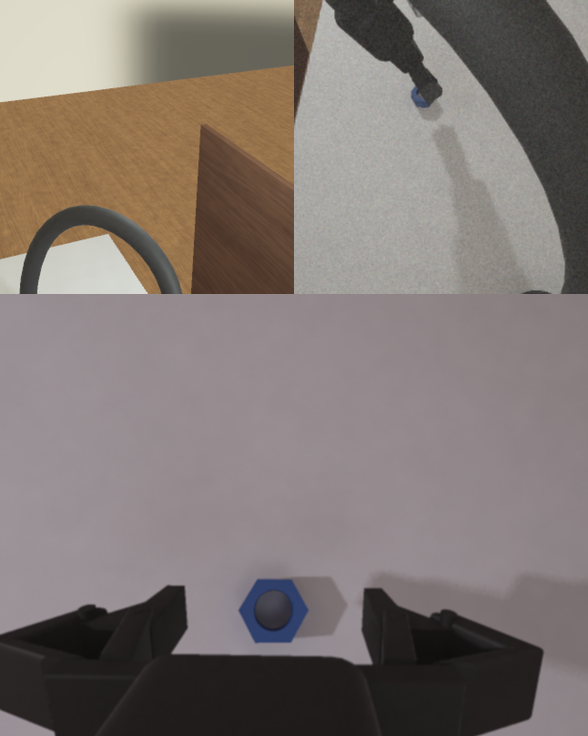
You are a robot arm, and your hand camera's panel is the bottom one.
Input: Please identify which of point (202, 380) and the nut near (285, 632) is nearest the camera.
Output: Should be the nut near (285, 632).
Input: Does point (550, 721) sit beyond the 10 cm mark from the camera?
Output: Yes
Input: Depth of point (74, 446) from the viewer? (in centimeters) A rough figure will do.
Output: I'd say 20 cm.
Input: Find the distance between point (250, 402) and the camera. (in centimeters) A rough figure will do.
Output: Close to 22 cm.
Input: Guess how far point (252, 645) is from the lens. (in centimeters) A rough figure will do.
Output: 18 cm from the camera.
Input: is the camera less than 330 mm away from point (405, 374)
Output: Yes
